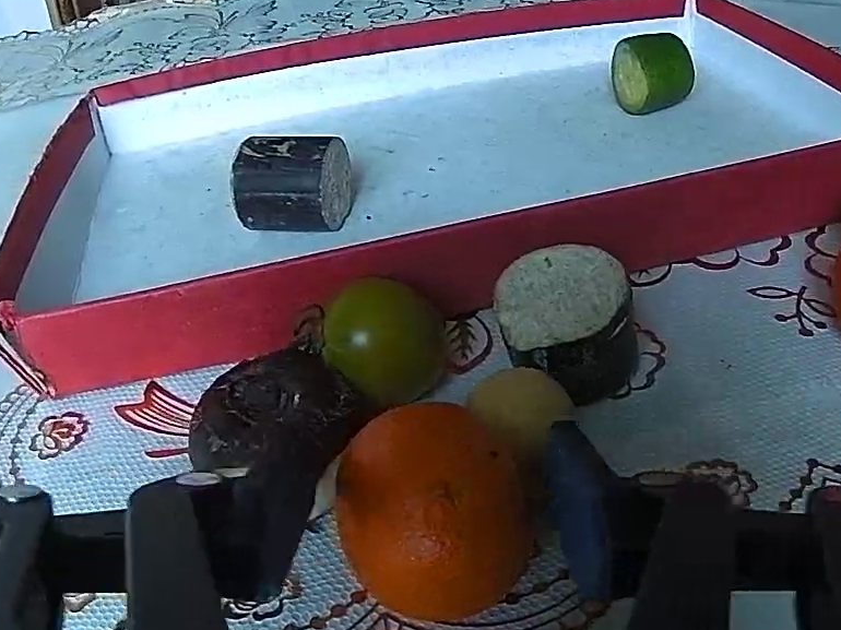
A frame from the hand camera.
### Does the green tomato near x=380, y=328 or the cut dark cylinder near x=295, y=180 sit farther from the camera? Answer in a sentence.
The cut dark cylinder, it's more distant.

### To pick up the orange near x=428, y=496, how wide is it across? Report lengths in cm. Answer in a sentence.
I'd estimate 3.4 centimeters.

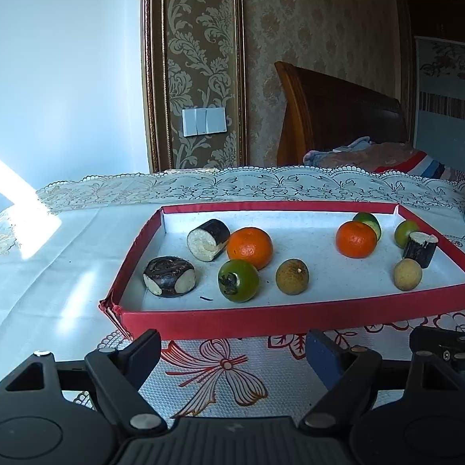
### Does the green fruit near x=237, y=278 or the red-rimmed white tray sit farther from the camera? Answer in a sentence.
The green fruit, it's more distant.

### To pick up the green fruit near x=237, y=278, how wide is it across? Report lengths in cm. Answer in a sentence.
I'd estimate 3.3 centimeters.

